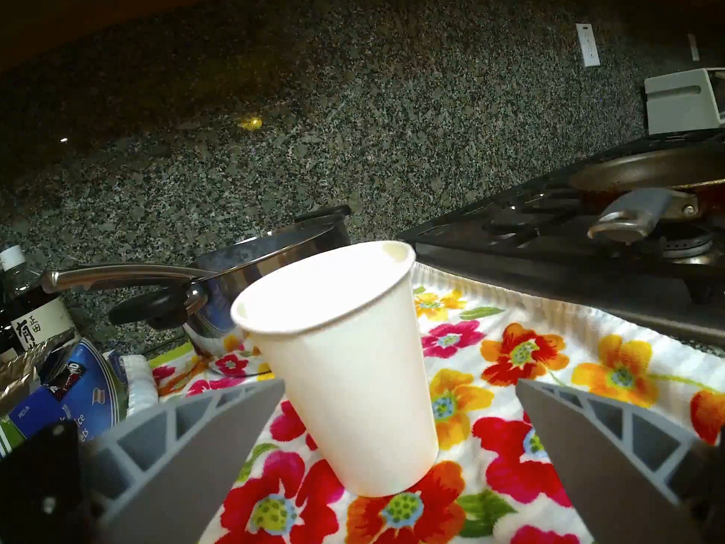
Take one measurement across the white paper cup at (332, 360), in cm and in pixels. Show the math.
True span ≈ 12.1 cm
Edges: (319, 254), (348, 490)
Span in the image = √((348 − 319)² + (490 − 254)²) = 238 px
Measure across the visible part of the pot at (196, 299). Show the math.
True span ≈ 9.4 cm
Edges: (198, 256), (220, 357)
Span in the image = √((220 − 198)² + (357 − 256)²) = 103 px
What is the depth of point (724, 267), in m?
0.209
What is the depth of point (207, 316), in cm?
30.2
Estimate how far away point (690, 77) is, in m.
0.827
